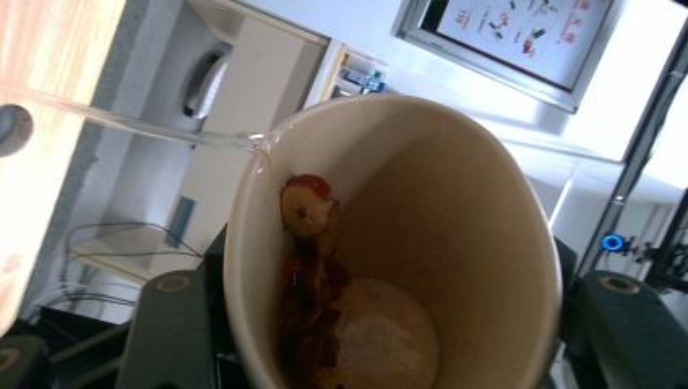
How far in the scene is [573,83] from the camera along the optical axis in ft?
4.639

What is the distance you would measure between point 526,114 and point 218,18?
1410 mm

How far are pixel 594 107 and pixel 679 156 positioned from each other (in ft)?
1.688

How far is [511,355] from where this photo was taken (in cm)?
7.3

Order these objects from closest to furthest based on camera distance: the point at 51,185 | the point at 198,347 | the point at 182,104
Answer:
the point at 198,347 < the point at 51,185 < the point at 182,104

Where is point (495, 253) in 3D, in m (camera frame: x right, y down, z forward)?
(0.039, 0.015, 0.090)

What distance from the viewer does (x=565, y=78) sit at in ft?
4.635

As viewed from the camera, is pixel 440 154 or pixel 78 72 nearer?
pixel 440 154

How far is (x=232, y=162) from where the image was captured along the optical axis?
142.8 centimetres

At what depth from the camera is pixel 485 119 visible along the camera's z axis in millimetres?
1513

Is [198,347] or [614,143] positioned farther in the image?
[614,143]

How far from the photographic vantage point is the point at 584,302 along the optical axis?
0.215ft

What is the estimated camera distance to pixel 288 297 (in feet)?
0.326

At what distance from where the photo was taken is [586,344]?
0.065 m

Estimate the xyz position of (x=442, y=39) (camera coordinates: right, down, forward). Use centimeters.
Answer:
(39.2, -61.3, 139.0)

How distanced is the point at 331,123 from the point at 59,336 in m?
1.538

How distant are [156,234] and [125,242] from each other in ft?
0.842

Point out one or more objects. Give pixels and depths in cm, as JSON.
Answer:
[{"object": "tilted paper cup", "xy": [390, 243], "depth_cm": 14.3}]
